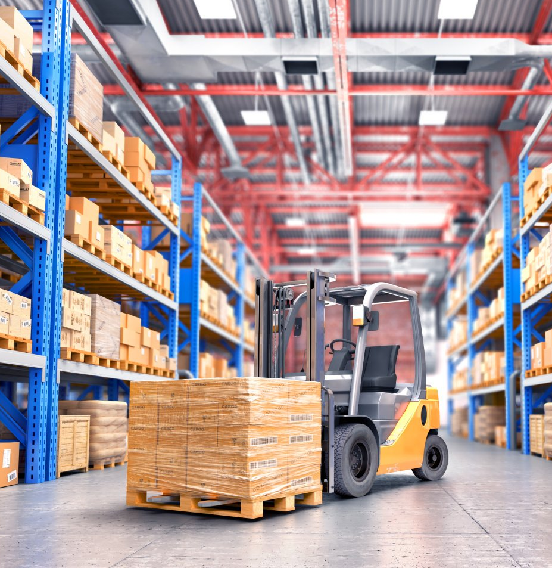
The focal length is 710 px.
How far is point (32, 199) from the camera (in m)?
6.816
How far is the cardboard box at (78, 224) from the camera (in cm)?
796.5
